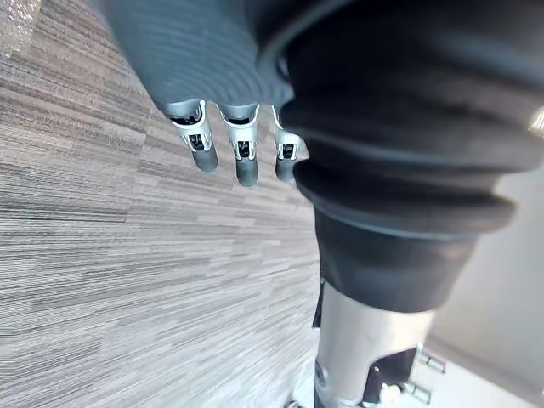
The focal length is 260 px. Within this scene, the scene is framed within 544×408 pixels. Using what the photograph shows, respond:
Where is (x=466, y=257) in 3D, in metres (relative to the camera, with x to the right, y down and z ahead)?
(0.063, 0.015, 0.088)

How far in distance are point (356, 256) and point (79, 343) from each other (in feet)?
2.757

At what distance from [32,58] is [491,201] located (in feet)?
1.999

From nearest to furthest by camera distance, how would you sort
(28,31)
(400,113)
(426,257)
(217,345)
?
(400,113) → (426,257) → (28,31) → (217,345)

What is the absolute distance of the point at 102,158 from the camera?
53.6cm

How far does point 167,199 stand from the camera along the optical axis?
0.696 meters

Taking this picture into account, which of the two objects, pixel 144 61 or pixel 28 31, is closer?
pixel 144 61

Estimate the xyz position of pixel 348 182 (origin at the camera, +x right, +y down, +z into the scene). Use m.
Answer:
(0.020, -0.009, 0.074)

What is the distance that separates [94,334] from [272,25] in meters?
0.859

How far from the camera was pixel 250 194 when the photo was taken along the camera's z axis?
953 mm

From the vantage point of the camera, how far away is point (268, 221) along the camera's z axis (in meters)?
1.117

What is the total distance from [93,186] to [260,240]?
677 mm

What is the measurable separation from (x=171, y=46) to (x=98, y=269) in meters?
0.702

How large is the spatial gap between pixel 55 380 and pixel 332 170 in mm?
910

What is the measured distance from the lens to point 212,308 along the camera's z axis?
1036mm

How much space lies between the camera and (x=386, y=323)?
0.318 ft

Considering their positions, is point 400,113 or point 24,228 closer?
point 400,113

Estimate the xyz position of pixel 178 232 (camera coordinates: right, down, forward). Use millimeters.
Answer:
(-300, 60, 765)

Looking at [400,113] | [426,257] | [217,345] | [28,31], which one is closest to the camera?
[400,113]

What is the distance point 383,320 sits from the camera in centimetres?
9.6

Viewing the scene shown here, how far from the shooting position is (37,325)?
559 millimetres

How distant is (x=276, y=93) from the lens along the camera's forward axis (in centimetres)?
8.9
